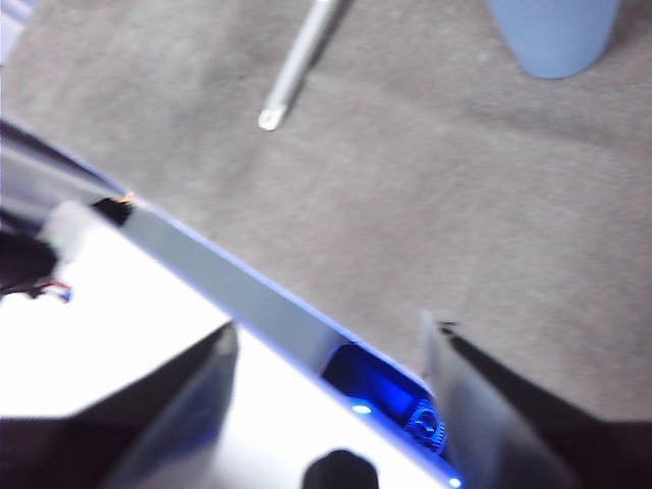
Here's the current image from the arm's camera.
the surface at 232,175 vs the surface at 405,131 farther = the surface at 232,175
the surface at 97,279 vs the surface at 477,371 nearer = the surface at 477,371
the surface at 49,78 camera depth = 60.6 centimetres
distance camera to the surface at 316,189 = 36.3 centimetres
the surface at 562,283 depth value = 26.5 centimetres
